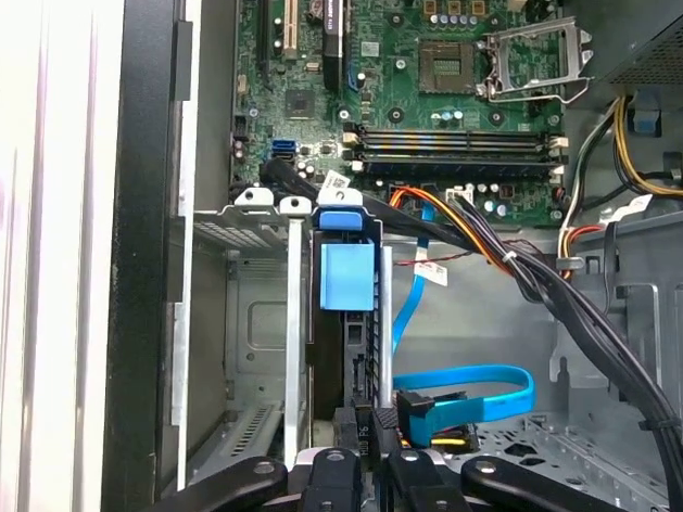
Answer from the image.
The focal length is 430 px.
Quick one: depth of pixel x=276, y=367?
I'd say 31.8 cm.

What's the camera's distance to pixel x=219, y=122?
28.0 cm.

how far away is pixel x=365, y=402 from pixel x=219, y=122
20.4 cm

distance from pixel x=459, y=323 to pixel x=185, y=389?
About 22.8 cm, straight-line.

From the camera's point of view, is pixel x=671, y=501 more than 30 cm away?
Nope

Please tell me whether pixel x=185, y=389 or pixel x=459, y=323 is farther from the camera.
The more distant is pixel x=459, y=323.

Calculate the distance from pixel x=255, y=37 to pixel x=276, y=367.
Looks like 24.7 cm.

